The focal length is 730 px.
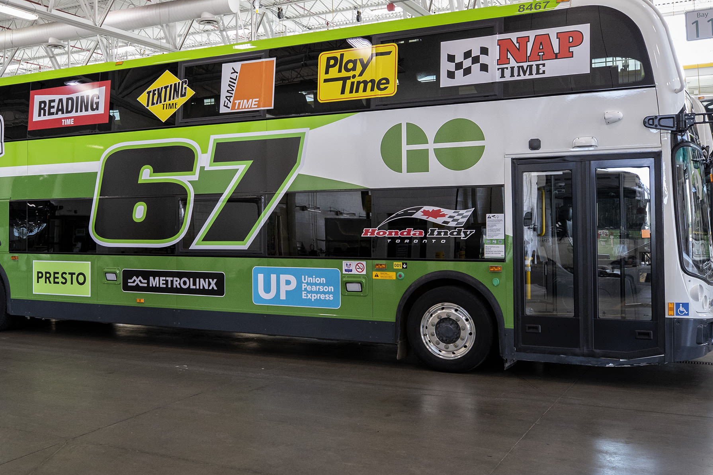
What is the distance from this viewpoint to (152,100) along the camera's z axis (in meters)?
8.92

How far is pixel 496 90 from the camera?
7408 mm

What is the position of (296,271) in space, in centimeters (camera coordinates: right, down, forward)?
(-68, 37, 820)

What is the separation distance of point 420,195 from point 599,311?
2008mm

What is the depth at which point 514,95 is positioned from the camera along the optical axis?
7.34 meters

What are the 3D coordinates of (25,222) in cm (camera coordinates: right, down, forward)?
(-462, -21, 981)

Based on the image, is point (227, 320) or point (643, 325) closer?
point (643, 325)

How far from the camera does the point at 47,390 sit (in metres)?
6.79

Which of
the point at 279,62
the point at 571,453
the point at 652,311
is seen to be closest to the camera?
the point at 571,453

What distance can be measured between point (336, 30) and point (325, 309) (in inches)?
121

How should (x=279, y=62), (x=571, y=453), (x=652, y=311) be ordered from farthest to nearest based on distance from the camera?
(x=279, y=62) > (x=652, y=311) > (x=571, y=453)

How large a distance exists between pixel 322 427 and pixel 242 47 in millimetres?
4727

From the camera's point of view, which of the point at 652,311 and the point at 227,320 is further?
the point at 227,320

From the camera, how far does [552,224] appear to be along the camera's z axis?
7.22 metres

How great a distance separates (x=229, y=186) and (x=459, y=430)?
4094mm

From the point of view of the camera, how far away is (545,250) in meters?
7.25

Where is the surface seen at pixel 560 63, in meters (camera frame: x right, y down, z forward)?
(1.92, -1.66, 7.21)

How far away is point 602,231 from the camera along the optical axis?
708cm

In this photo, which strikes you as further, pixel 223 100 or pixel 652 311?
pixel 223 100

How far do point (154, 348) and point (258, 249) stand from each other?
213cm

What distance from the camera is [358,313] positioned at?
7954 millimetres

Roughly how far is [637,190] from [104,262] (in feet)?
20.8

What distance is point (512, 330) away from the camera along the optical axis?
7.37 meters
